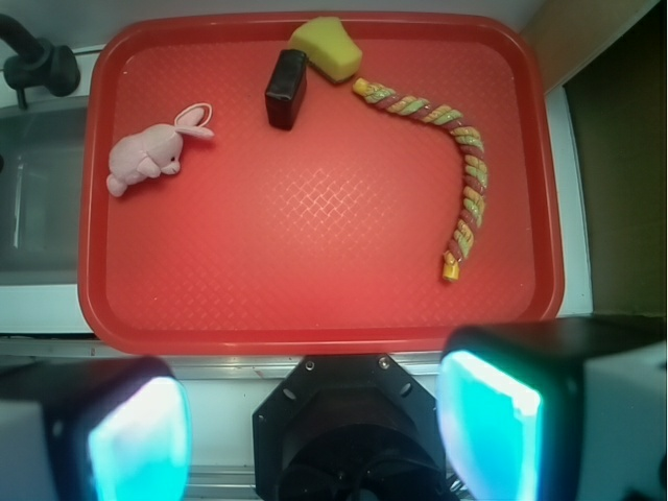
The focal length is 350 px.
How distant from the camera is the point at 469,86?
307 millimetres

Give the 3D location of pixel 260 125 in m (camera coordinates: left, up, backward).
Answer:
(0.050, 0.113, -0.299)

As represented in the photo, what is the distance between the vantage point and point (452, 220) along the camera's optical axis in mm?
294

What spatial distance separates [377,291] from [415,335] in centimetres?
4.7

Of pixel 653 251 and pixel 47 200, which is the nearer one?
pixel 653 251

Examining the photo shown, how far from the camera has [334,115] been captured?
0.987 feet

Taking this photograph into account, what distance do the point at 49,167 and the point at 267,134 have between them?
20.3 cm

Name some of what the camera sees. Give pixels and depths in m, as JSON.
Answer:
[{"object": "black box", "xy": [287, 90], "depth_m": 0.259}, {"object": "half-hidden yellow sponge", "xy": [327, 47], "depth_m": 0.277}]

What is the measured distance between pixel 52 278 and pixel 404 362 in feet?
1.02

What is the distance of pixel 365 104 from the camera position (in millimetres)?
302

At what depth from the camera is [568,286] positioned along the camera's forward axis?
29.6cm

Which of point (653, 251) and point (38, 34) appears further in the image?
point (38, 34)

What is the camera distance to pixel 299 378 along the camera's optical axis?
0.25 m

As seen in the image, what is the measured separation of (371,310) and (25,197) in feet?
1.07

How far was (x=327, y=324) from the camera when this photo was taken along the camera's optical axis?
0.933 feet

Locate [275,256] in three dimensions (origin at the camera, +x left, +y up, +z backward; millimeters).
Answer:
(35, -1, -289)

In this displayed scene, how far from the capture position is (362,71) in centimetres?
30.5
